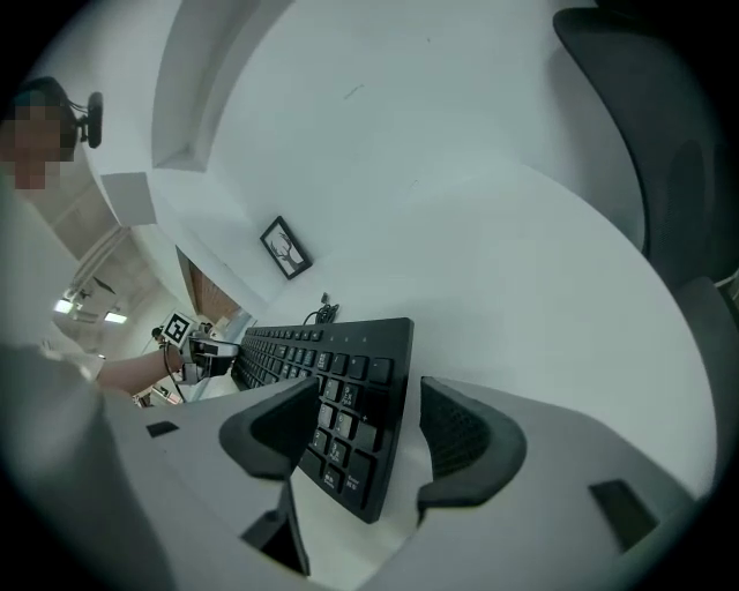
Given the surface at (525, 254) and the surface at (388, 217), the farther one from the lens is the surface at (388, 217).
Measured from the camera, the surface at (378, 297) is 24.6 cm away.
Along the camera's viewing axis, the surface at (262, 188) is 45.4 cm out.
